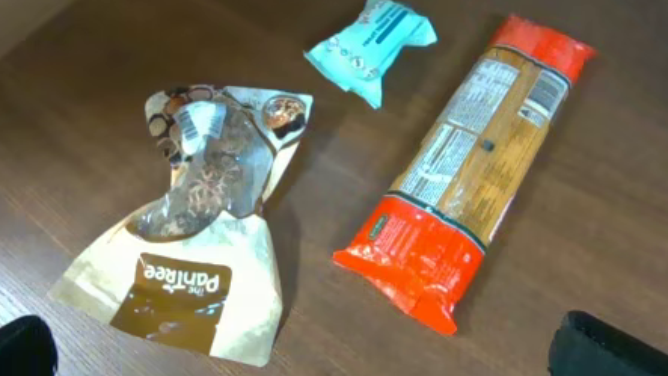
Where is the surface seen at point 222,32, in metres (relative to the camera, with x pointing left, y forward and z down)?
(0.115, 0.493, -0.159)

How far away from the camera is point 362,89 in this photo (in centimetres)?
42.0

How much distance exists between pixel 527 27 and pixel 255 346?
14.35 inches

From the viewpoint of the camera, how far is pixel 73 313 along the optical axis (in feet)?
1.188

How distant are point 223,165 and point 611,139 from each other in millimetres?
336

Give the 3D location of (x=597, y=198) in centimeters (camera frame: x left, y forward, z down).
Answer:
(-21.7, 40.9, 0.8)

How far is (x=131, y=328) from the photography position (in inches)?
12.77

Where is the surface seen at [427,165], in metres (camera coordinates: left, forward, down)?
(-0.073, 0.387, -0.018)

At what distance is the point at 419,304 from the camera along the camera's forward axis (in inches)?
13.82

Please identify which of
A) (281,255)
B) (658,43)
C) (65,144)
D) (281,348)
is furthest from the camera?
(658,43)

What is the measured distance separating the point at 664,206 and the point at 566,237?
0.090m

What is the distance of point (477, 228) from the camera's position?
365mm

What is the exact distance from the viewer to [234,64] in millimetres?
473

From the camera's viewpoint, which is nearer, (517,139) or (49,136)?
(517,139)

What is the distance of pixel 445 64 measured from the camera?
1.554 ft

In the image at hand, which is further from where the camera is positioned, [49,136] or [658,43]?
[658,43]

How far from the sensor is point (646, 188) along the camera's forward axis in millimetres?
413

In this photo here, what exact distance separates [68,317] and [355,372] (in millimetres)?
216

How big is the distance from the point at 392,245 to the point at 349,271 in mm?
44

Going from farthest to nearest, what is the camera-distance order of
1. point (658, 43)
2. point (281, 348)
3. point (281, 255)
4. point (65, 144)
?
1. point (658, 43)
2. point (65, 144)
3. point (281, 255)
4. point (281, 348)

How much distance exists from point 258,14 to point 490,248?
327 millimetres

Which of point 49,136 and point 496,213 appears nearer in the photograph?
point 496,213

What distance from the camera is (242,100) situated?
1.345ft
